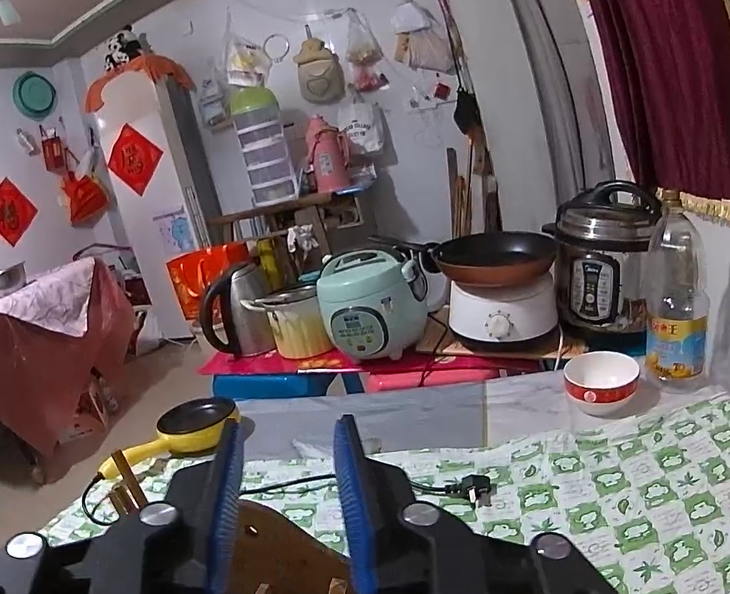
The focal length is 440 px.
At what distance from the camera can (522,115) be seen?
191.9cm

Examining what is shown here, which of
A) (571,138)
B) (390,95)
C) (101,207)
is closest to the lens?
(571,138)

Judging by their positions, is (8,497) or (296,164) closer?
(8,497)

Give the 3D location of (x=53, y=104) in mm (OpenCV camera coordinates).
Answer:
(-2128, -1431, 2330)

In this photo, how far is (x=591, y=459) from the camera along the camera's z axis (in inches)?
17.98

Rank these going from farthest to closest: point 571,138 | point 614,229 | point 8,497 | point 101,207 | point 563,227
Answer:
point 101,207 → point 571,138 → point 8,497 → point 563,227 → point 614,229

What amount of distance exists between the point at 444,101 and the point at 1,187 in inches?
104.37

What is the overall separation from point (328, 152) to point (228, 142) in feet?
2.622

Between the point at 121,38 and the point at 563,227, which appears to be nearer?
the point at 563,227

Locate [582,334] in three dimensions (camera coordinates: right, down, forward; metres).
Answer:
(0.426, 0.065, 0.779)

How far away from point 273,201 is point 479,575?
7.194 feet

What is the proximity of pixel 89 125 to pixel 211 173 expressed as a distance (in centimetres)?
107.5

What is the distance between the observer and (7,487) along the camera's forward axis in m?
1.288

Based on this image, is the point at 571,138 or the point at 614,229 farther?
the point at 571,138

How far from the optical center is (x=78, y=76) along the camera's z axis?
239.4 centimetres

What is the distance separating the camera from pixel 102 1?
5.946 feet

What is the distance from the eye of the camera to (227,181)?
2.520 m

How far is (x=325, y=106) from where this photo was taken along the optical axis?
224.1 cm

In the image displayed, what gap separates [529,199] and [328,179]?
100.2cm

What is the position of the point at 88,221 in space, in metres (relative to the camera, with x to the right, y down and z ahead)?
(-1.920, -0.568, 2.632)

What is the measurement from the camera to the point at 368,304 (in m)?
0.832

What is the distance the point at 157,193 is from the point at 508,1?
2168 mm

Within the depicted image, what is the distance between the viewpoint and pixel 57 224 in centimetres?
238.8
